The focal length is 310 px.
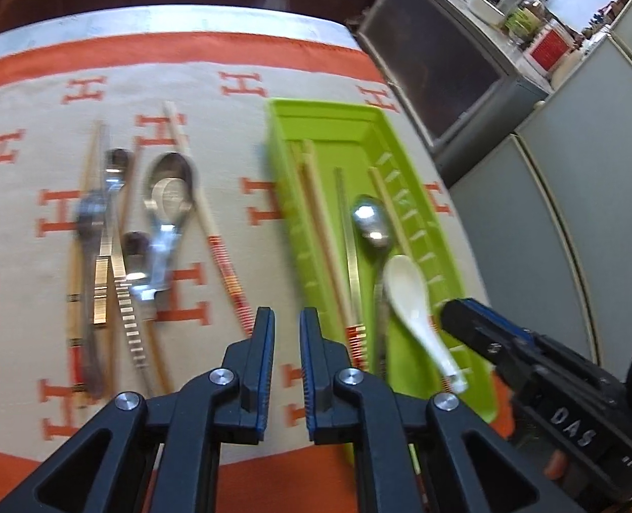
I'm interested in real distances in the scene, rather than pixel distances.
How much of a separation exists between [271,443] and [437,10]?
93.9cm

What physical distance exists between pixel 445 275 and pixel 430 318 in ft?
0.132

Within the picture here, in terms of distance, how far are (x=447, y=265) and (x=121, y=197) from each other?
26.2 cm

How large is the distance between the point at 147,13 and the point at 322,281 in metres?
0.454

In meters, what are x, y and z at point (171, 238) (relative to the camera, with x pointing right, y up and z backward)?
(-0.100, 0.011, -0.200)

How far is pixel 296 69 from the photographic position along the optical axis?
0.331m

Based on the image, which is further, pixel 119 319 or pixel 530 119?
pixel 530 119

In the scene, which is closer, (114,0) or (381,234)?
(381,234)

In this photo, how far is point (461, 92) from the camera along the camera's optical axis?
2.004ft

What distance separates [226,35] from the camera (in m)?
0.317

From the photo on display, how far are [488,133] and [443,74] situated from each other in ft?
0.620

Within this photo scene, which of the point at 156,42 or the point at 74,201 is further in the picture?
the point at 156,42

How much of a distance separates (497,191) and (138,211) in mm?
677

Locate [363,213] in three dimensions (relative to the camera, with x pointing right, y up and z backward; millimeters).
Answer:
(40, 36, -261)

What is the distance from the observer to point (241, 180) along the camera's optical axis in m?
0.247

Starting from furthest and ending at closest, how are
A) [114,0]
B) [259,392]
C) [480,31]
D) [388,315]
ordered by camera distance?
[114,0] → [480,31] → [388,315] → [259,392]

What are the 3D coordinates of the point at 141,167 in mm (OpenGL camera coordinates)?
(-142, 71, -219)

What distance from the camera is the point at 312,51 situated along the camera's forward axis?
360 millimetres

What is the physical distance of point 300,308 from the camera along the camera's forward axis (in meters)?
0.225

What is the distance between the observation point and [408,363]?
23.6 cm

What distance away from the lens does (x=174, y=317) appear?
0.191m

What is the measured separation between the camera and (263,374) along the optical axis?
3.28 inches

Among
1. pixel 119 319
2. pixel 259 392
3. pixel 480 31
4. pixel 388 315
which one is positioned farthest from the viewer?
pixel 480 31
